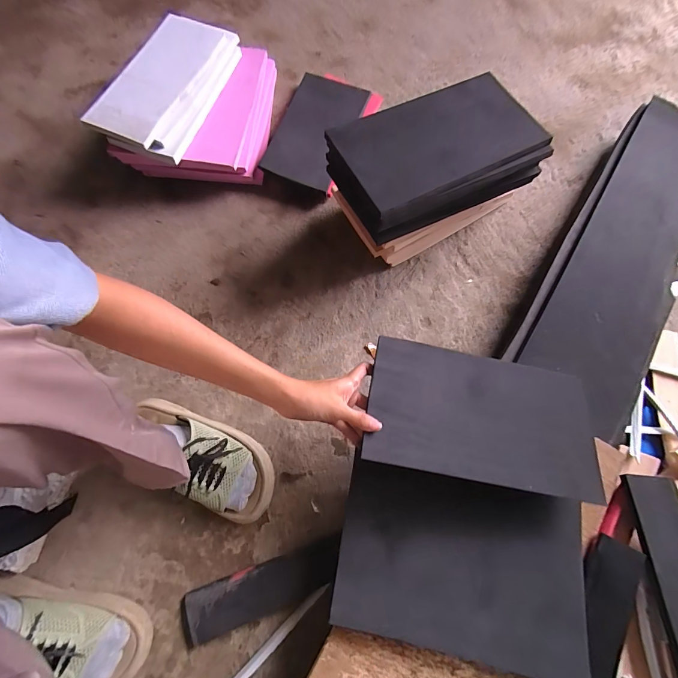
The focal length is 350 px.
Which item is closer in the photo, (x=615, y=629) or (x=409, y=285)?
(x=615, y=629)

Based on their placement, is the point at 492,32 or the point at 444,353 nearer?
the point at 444,353

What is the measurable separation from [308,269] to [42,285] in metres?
0.428

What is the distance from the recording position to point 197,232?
64.2 centimetres

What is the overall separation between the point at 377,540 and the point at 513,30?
1.193 m

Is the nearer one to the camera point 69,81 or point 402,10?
point 69,81

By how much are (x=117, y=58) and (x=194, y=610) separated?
1058 mm

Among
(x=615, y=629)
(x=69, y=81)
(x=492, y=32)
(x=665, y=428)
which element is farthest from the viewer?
(x=492, y=32)

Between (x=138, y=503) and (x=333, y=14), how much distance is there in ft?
3.694

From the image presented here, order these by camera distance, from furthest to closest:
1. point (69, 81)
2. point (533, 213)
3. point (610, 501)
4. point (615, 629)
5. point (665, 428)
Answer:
point (69, 81) → point (533, 213) → point (665, 428) → point (610, 501) → point (615, 629)

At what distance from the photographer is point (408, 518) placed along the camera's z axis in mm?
437

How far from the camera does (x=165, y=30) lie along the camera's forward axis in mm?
653

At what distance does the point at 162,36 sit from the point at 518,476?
93.2 centimetres

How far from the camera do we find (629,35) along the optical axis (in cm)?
89.0

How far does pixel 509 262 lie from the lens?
2.095ft

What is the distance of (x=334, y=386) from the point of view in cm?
38.9

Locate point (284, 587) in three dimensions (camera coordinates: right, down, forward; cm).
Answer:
(-7.5, 33.8, 47.2)

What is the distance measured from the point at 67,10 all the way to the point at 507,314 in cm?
117.8

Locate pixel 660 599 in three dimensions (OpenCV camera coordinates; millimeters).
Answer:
(385, 311, 415)

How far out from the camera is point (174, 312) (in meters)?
0.336

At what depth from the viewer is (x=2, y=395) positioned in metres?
0.176

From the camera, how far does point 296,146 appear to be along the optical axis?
649 mm

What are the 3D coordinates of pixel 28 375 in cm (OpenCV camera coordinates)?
(-17.4, 2.1, 19.5)
